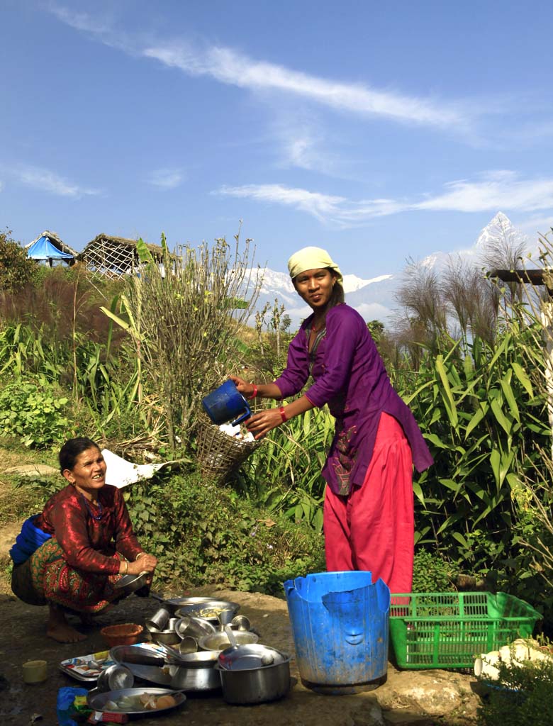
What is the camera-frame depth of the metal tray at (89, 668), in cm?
323.4
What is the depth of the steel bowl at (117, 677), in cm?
304.7
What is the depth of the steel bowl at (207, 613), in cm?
383.4
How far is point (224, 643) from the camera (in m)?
3.432
